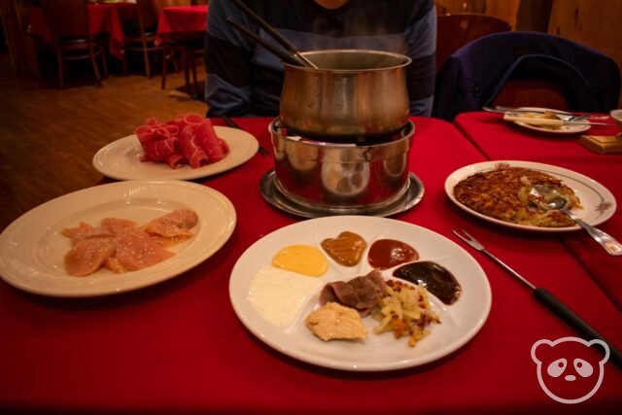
front-most of the plate of hash browns at pixel (x=519, y=199), the plate of rolled meat at pixel (x=176, y=150):
the plate of hash browns
front-most of the white oval plate at pixel (x=375, y=344), the stainless steel fondue pot:
the white oval plate
the surface at (x=93, y=247) camera range:
28 inches
depth at the surface at (x=571, y=234):
29 inches
the surface at (x=309, y=155) depth (from camera):
30 inches
